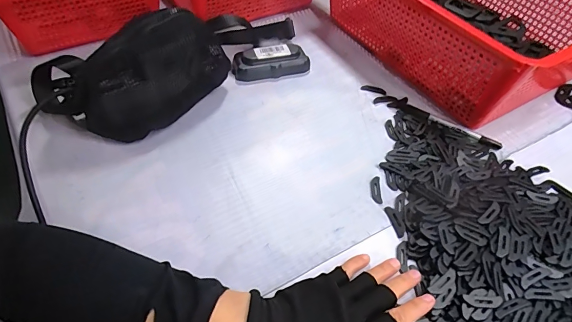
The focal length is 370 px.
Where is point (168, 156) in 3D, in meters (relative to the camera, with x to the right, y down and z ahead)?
(-0.135, -0.005, 0.421)

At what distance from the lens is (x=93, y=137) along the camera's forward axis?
16.90 inches

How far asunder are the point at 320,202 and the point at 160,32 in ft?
0.860

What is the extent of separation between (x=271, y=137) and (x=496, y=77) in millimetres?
267

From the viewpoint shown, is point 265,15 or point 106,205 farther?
point 265,15

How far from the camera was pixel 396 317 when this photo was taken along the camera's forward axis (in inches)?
11.66

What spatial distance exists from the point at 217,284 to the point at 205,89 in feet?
0.884

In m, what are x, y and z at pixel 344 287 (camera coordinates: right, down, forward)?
(0.051, 0.109, 0.317)

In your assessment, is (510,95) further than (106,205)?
Yes

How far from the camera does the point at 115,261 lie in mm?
294

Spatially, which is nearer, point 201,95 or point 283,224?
point 283,224

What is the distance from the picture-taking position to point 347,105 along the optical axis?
510 mm

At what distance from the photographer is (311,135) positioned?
1.529ft

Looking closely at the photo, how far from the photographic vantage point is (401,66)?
0.554m

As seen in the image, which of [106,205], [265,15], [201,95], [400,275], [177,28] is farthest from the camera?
[265,15]

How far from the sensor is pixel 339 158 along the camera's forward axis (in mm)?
445

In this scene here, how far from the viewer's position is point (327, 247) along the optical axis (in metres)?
0.363

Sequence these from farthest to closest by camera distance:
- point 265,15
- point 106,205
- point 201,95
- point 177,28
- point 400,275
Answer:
point 265,15
point 201,95
point 177,28
point 106,205
point 400,275

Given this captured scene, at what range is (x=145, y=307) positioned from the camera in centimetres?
27.0

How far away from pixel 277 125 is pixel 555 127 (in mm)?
388

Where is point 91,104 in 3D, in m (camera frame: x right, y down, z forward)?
(-0.224, -0.065, 0.425)

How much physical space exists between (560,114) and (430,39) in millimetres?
233

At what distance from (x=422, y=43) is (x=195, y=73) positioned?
0.303m
